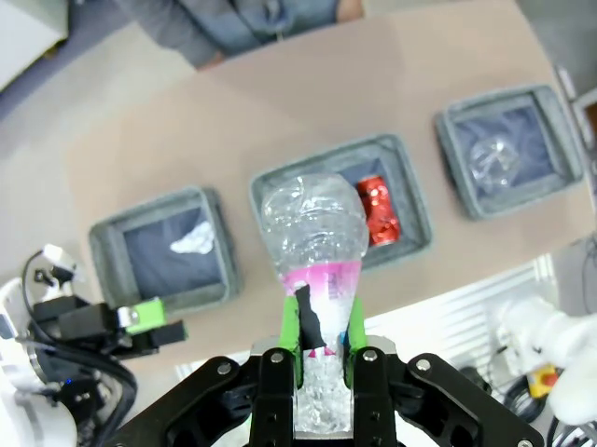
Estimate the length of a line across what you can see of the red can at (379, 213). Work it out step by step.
Actual size ≈ 12.1 cm
Edges: (371, 177), (386, 243)
Size in the image = √((386 − 371)² + (243 − 177)²) = 68 px
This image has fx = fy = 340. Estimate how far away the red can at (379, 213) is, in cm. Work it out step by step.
Depth = focal length × actual size ÷ size in the image = 340 × 12.1 ÷ 68 = 60.5 cm
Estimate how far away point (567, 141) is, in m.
0.525
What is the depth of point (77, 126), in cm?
170.2
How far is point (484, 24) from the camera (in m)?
0.596
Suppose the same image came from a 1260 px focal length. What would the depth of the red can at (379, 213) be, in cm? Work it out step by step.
Depth = focal length × actual size ÷ size in the image = 1260 × 12.1 ÷ 68 = 224.2 cm
